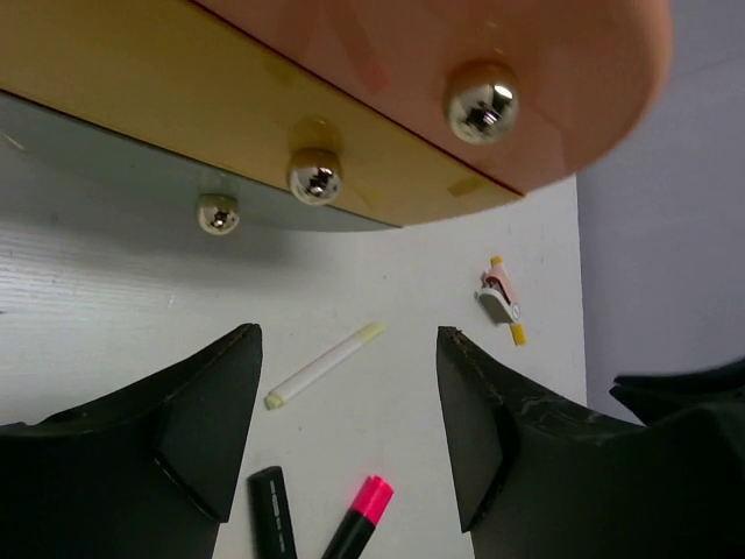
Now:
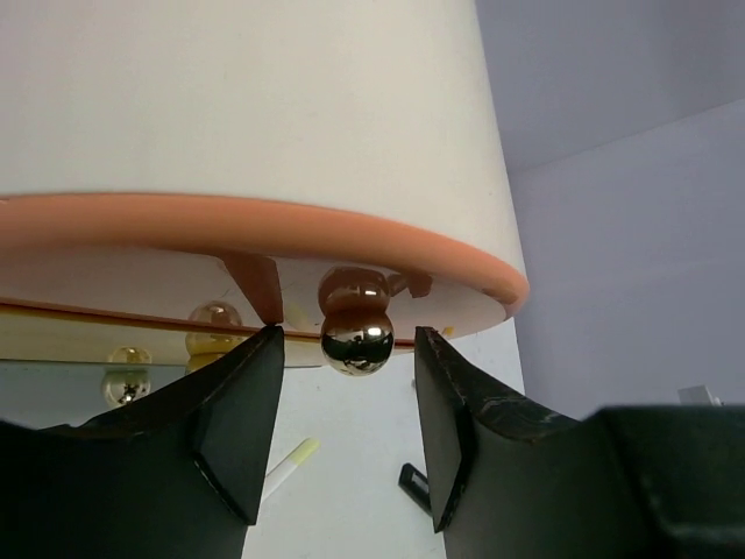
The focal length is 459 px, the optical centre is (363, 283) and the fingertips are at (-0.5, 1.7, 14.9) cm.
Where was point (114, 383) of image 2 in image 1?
[207, 207]
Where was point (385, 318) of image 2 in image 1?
[513, 78]
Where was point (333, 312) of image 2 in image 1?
[460, 65]
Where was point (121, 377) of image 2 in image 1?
[213, 202]
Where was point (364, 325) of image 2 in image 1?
[491, 81]
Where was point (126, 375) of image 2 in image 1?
[218, 200]
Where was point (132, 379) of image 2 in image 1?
[223, 205]
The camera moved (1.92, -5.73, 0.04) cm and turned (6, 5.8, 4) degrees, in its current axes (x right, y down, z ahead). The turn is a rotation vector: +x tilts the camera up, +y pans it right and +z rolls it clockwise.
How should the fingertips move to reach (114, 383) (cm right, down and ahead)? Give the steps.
Same point in image 1: (207, 207)
Lens distortion: small
Without the rotation = (207, 207) rotated by (-6, -5.8, -4) degrees = (152, 267)
Shift in y = 267 - 383 = -116 px
Pixels from centre = 267 - 283 = -16 px
Depth = (focal length * move down - pixels from centre * move ahead) / shift = (459 * (-5.73) - (-16) * 0.04) / (-116) = (-2630.07 - (-0.64)) / (-116) = -2629.43 / (-116) = 22.7 cm
Right of the camera ~ -12.5 cm
Down from the camera ~ 5.0 cm
From the fingertips = (right, down, depth) - fingertips = (-12.5, 5.0, 22.7) - (-0.5, 1.7, 14.9) = (-12.0, 3.3, 7.8) cm
If I closed now, would that point be between the fingertips? no
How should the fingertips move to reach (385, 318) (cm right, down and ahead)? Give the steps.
Same point in image 1: (513, 78)
Lens distortion: small
Without the rotation = (513, 78) rotated by (-6, -5.8, -4) degrees = (446, 130)
Shift in y = 130 - 318 = -188 px
Pixels from centre = 130 - 283 = -153 px
Depth = (focal length * move down - pixels from centre * move ahead) / shift = (459 * (-5.73) - (-153) * 0.04) / (-188) = (-2630.07 - (-6.12)) / (-188) = -2623.95 / (-188) = 14.0 cm
Right of the camera = (x - centre x) * depth / focal length = (385 - 363) * 14.0 / 459 = 0.7 cm
Down from the camera = (y - centre y) * depth / focal length = (318 - 283) * 14.0 / 459 = 1.1 cm
From the fingertips = (right, down, depth) - fingertips = (0.7, 1.1, 14.0) - (-0.5, 1.7, 14.9) = (1.2, -0.6, -0.9) cm
If I closed now, would that point be between the fingertips? maybe
